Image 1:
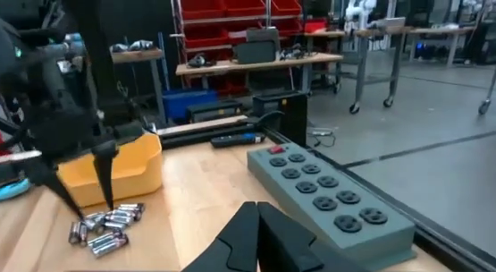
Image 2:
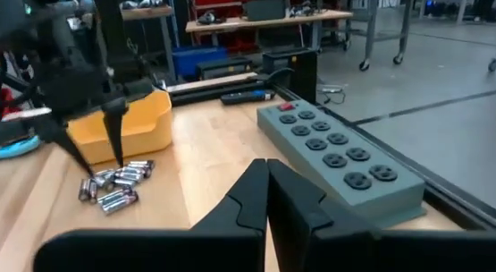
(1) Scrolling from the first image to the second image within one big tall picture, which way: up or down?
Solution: down
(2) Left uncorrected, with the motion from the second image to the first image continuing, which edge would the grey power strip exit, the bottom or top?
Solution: bottom
